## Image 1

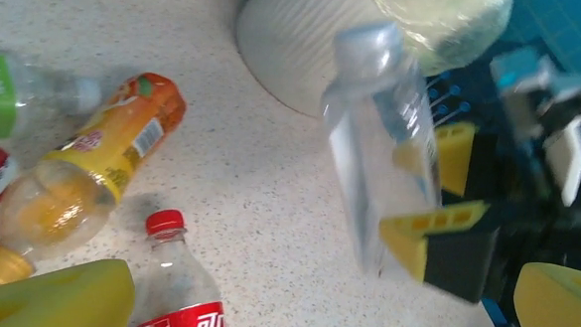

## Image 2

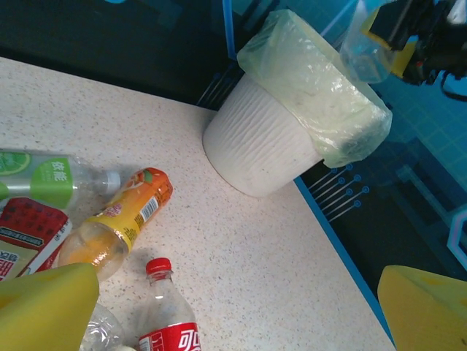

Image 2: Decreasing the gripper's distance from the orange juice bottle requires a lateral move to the left.
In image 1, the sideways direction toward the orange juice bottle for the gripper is left.
